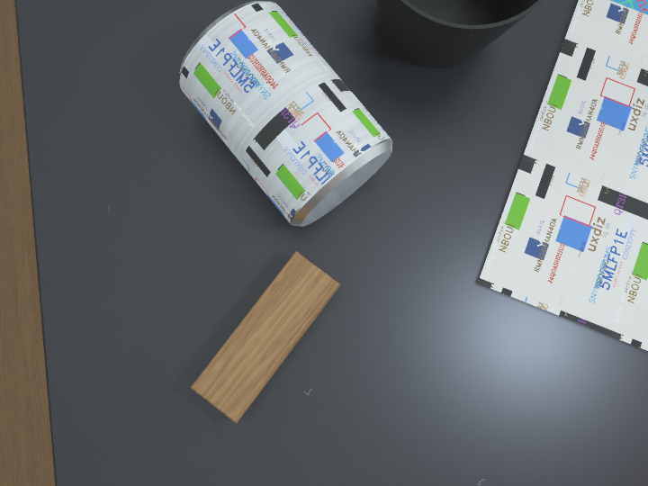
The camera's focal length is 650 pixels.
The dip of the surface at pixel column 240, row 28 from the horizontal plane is 6 degrees.
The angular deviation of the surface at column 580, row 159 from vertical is 90 degrees.
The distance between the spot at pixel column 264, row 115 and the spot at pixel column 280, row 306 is 0.107 meters.
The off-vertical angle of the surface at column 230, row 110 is 44 degrees.
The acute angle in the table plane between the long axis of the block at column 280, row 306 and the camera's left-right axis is 53 degrees.
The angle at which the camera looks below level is 81 degrees.
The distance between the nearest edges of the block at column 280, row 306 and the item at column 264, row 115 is 0.014 meters.
